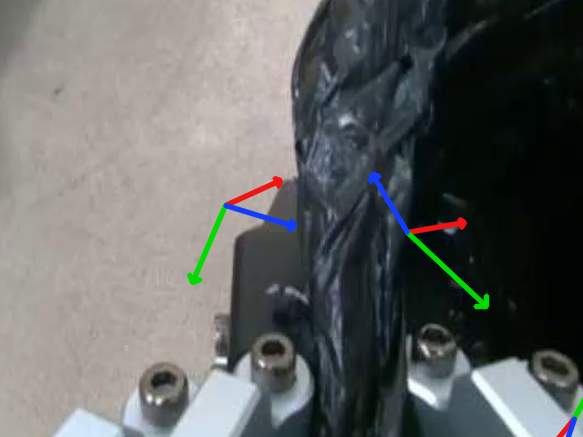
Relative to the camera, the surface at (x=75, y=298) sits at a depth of 17 inches.
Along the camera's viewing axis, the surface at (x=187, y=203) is 19 inches out.
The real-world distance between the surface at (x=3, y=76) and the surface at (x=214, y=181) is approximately 10 inches.
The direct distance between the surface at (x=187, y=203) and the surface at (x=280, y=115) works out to 5 inches.
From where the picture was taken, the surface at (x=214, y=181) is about 20 inches away.
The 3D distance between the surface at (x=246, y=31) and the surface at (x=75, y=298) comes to 11 inches.
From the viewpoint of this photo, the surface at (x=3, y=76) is 21 inches away.
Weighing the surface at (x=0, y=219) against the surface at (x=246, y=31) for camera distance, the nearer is the surface at (x=0, y=219).
